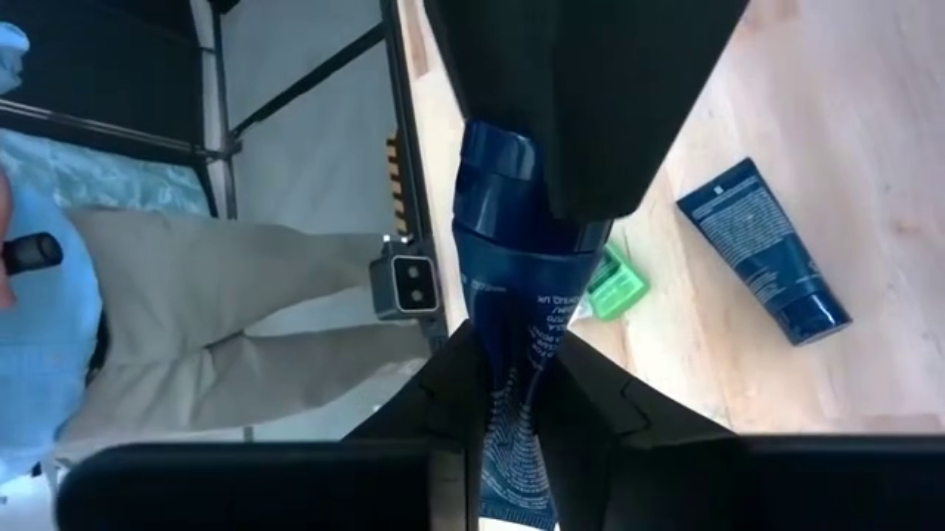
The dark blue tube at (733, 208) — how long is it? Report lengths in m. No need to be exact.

Roughly 0.10 m

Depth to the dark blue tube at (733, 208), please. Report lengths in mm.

Roughly 267 mm

